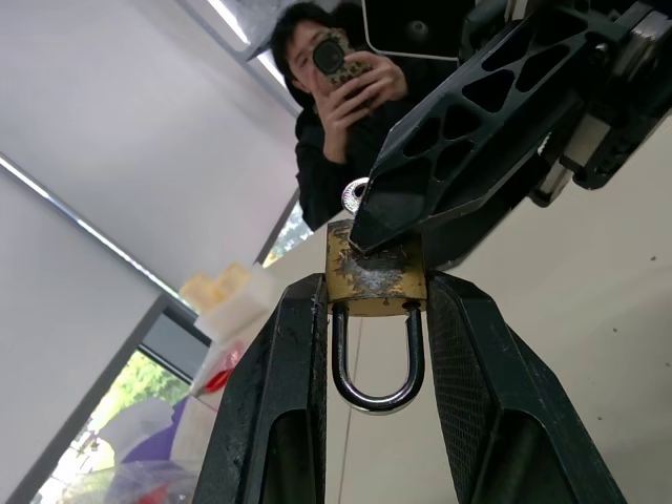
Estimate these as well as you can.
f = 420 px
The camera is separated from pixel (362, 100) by 75 cm.
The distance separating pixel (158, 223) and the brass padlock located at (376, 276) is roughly 101 cm.
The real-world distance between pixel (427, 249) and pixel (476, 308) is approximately 4 cm.
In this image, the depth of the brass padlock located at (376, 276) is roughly 10 cm.
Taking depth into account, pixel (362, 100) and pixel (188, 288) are 44 cm apart.
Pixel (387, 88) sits 74 cm from the camera.
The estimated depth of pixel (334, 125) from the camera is 77 cm.
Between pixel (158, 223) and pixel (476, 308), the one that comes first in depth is pixel (476, 308).
